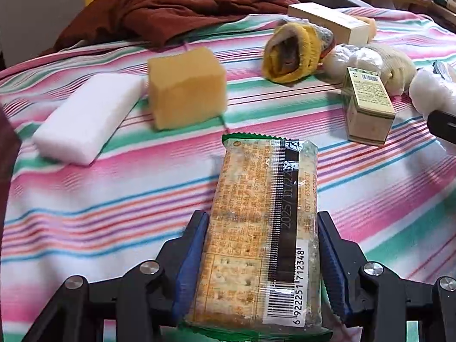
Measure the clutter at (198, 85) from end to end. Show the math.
True size ≈ 5.6 cm
Endpoints: (148, 96), (226, 79)
Apparent size = √((226 − 148)² + (96 − 79)²) = 80 px
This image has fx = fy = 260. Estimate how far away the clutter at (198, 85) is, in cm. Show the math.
Distance from the camera = focal length × true size ÷ apparent size = 260 × 5.6 ÷ 80 = 18.2 cm
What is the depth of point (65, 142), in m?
0.138
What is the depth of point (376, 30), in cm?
37.9
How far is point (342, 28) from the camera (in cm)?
26.6
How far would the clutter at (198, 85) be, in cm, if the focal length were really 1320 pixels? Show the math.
Distance from the camera = focal length × true size ÷ apparent size = 1320 × 5.6 ÷ 80 = 92.4 cm
